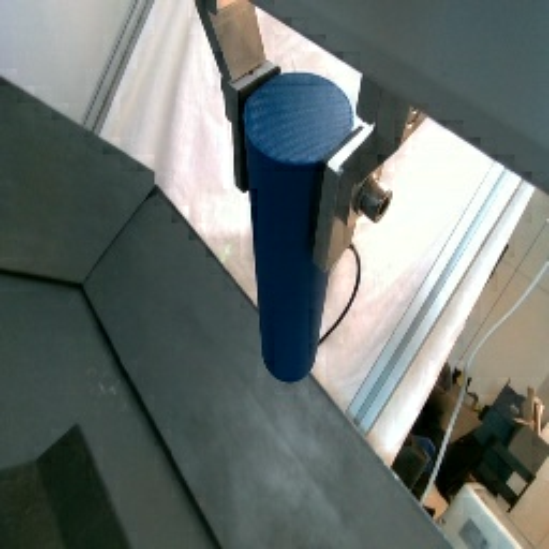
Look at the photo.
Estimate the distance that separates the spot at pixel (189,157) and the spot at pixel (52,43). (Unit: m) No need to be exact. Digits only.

0.45

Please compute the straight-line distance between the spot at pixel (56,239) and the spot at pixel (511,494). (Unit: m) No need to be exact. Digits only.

4.19

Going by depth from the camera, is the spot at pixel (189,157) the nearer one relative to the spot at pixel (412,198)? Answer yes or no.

no

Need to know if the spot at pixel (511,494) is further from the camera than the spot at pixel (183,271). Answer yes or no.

yes

